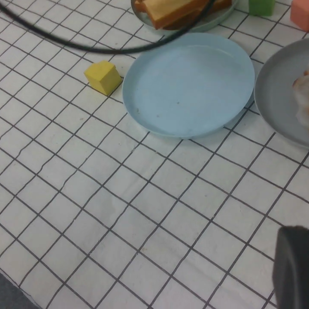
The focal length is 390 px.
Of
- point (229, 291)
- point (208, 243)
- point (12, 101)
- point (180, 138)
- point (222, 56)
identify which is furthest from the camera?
point (12, 101)

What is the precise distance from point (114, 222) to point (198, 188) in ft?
0.366

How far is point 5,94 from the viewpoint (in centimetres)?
64.0

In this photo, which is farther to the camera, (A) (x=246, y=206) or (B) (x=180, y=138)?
(B) (x=180, y=138)

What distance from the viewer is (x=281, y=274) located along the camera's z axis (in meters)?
0.092

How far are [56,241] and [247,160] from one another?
25.7 centimetres

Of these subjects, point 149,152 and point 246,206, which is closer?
point 246,206

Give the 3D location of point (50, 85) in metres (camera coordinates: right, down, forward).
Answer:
(-0.168, -0.112, 0.629)

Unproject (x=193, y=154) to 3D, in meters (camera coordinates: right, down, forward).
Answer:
(0.050, 0.000, 0.504)

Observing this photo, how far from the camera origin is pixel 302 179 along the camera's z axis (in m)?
0.454

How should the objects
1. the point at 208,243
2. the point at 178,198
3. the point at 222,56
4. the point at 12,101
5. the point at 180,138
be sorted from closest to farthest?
the point at 208,243 → the point at 178,198 → the point at 180,138 → the point at 222,56 → the point at 12,101

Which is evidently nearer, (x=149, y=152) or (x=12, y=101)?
(x=149, y=152)

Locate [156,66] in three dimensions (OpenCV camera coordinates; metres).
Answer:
(0.003, -0.134, 0.595)

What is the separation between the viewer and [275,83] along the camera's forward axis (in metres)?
0.529

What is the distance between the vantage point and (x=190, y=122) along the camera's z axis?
1.735 ft

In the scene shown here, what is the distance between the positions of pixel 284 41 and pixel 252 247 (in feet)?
1.019

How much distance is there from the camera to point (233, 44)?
0.566 meters

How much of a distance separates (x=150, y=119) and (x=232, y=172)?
0.140m

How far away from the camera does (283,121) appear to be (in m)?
0.497

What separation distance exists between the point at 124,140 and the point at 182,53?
0.170 metres

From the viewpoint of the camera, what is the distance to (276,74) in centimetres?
53.5

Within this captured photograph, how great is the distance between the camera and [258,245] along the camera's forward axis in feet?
1.399

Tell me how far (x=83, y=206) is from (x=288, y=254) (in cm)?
42.5
